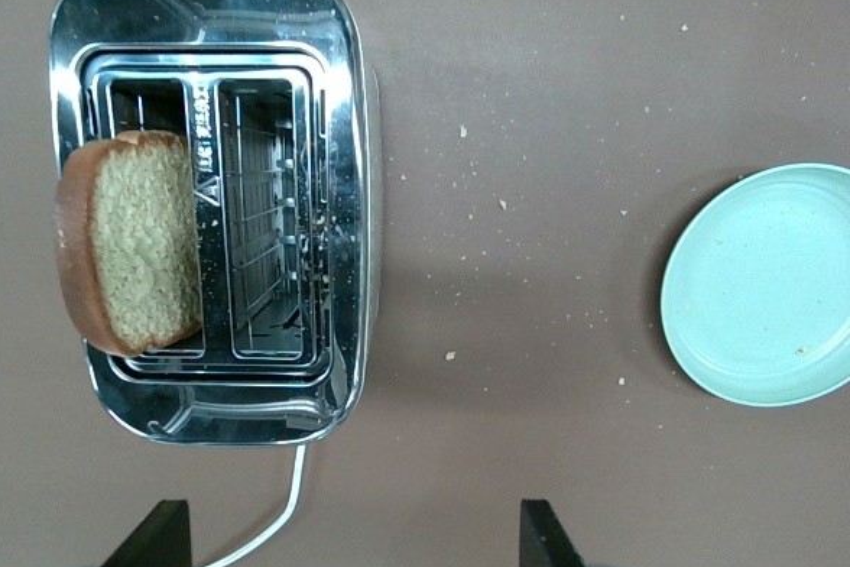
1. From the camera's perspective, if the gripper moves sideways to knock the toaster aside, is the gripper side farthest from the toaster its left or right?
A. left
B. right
B.
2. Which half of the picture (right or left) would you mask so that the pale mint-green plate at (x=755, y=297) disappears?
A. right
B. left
A.
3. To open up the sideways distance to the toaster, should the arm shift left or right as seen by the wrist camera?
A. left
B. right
B.
